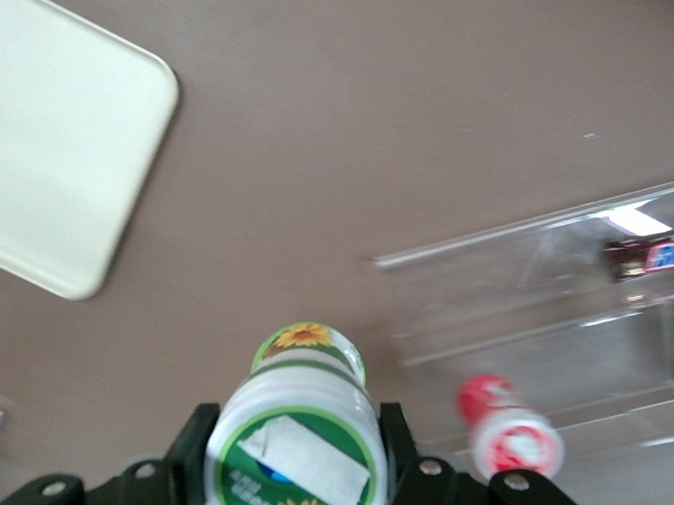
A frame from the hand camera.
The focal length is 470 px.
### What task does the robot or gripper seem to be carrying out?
It seems to be picking up or moving a container held between its black jaws.

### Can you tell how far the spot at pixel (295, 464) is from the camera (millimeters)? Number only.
126

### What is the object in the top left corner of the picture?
A white, round-cornered tray or board

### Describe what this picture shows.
A black gripper is around a white container with a green sunflower label, above a brownish surface with a white round-cornered tray or board at top left and a clear bin on the right holding a small red-and-white bottle and a dark-wrapped snack.

